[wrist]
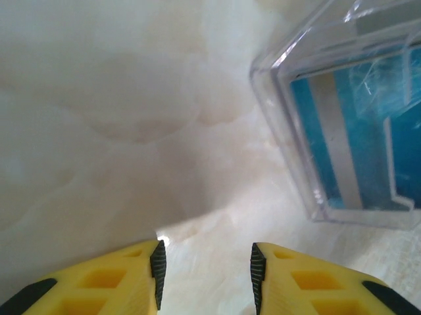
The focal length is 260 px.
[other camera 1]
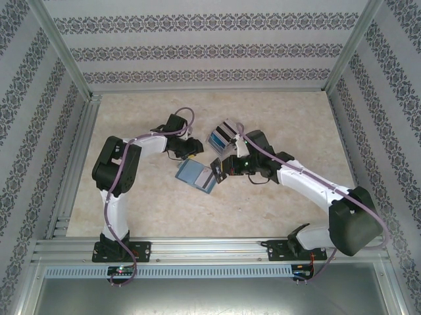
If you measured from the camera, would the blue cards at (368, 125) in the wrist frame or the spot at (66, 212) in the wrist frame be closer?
spot at (66, 212) in the wrist frame
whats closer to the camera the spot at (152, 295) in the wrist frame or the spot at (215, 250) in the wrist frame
spot at (152, 295) in the wrist frame
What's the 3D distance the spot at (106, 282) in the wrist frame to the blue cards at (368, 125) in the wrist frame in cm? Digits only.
10.9
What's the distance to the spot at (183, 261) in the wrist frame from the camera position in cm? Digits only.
10.2
